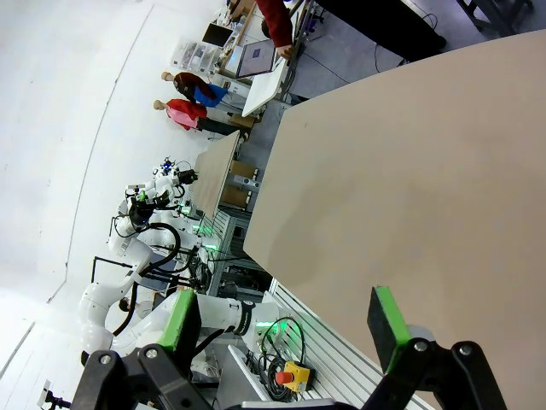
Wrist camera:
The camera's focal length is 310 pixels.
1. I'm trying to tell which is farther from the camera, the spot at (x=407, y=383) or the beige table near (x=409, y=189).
That would be the beige table near (x=409, y=189).
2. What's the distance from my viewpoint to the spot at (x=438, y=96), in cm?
I'd say 49.6 cm.
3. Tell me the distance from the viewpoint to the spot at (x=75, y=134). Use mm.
That's 3983 mm.
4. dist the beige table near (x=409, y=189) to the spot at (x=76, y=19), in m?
Estimated: 5.455 m.
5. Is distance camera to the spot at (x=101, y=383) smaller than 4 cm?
No.
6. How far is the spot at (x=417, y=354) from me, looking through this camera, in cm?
The depth is 9.6 cm.
